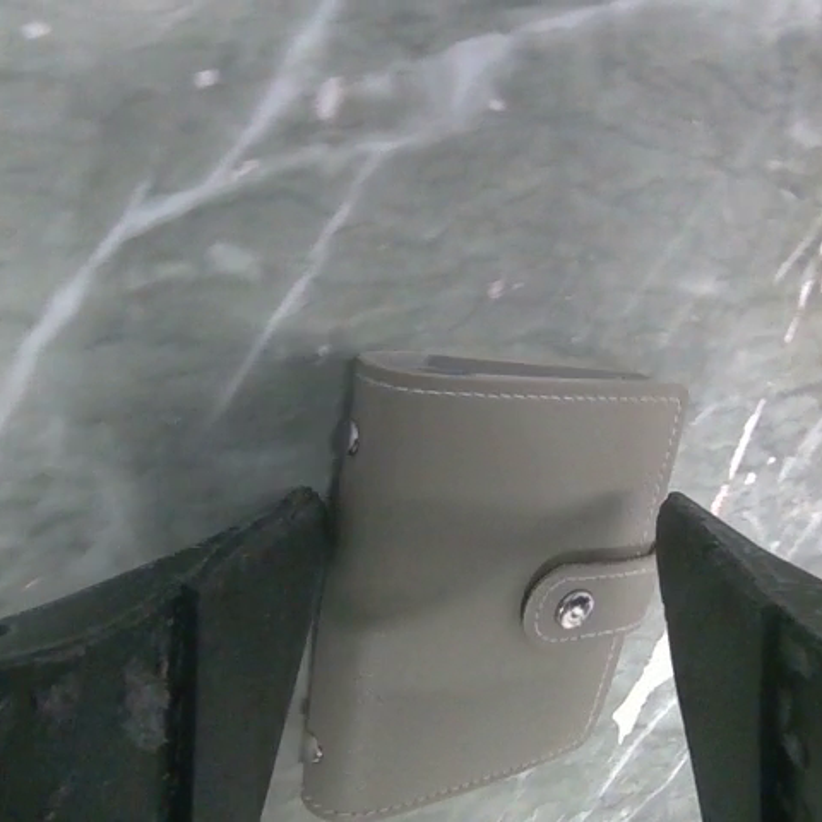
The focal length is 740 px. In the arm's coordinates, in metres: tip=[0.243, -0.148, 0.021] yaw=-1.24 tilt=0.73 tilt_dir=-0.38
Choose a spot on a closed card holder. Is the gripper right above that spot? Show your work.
Closed card holder: at (511, 454)
Spot straight below the gripper: (484, 502)
Offset right in the image ~ 0.004 m
Offset up in the image ~ 0.011 m
Image right, in the arm's axes = (cos(yaw), sin(yaw)) = (cos(-1.24), sin(-1.24)) = (0.325, -0.946)
Image up, in the arm's axes = (-sin(yaw), cos(yaw)) = (0.946, 0.325)
Move = offset right * image right + offset up * image up = 0.004 * (0.325, -0.946) + 0.011 * (0.946, 0.325) = (0.012, 0.000) m
Target = tip + move = (0.243, -0.148) + (0.012, 0.000) = (0.255, -0.148) m
Length of the move = sqrt(0.012**2 + 0.000**2) = 0.012 m
Lined up (within 0.02 m)? 0.012 < 0.02, so yes
